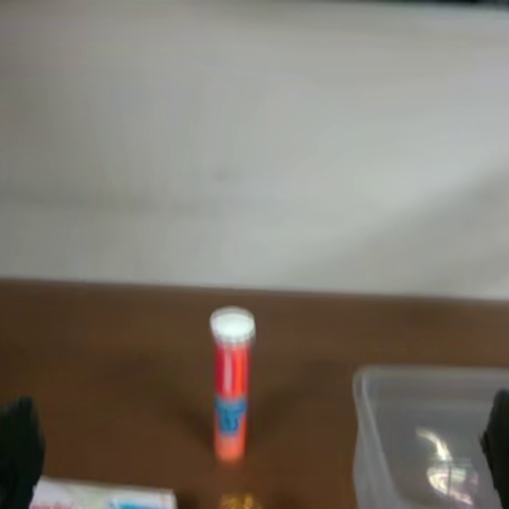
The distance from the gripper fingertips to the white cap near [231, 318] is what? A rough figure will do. 10in
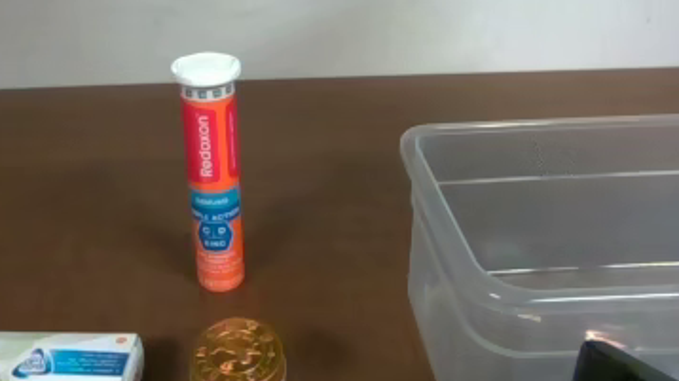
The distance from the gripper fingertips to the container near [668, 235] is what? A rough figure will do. 14in
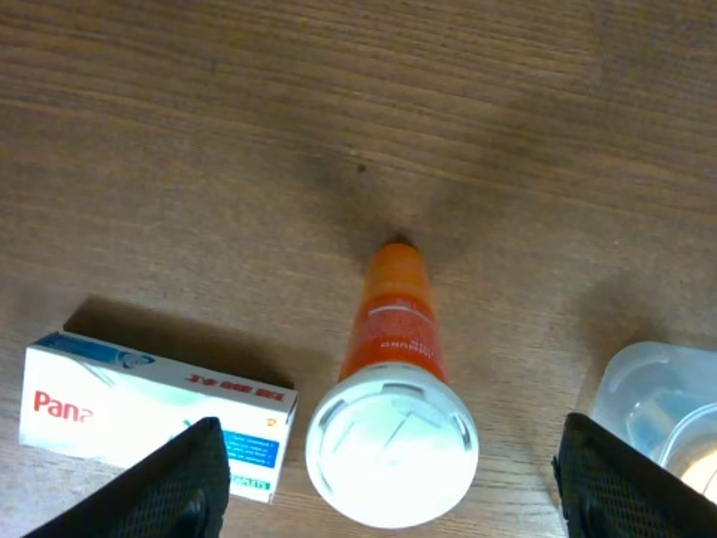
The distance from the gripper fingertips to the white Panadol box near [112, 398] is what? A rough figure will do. 7in
